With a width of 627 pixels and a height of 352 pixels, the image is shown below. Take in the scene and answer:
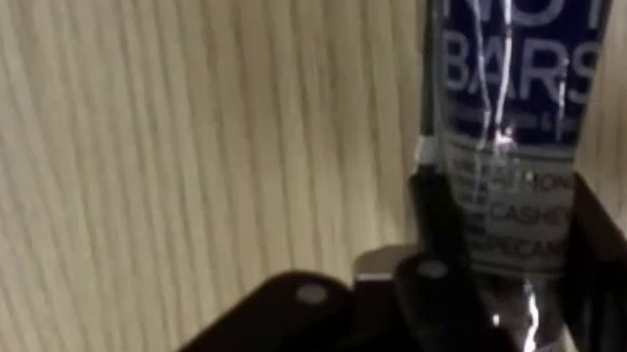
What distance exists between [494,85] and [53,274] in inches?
4.35

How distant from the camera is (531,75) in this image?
0.135m

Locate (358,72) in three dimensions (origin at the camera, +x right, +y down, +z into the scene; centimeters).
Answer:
(0.9, -2.1, 17.0)

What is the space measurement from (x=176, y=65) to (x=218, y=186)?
0.028 meters

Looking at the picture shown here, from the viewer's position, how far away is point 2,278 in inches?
7.65

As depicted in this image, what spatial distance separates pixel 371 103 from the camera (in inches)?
6.78

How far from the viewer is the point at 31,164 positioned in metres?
0.184

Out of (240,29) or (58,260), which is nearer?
(240,29)

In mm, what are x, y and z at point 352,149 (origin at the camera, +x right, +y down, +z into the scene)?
(8, -6, 176)

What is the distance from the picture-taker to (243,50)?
0.560 feet

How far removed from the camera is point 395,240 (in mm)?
183

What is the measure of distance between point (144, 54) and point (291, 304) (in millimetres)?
76

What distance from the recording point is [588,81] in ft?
0.447

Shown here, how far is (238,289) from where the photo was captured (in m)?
0.190

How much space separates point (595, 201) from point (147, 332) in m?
0.105

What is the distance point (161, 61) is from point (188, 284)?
2.01 inches

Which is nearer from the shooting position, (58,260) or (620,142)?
(620,142)

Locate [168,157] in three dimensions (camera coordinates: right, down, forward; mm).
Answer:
(-31, -4, 180)

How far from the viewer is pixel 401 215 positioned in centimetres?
18.1
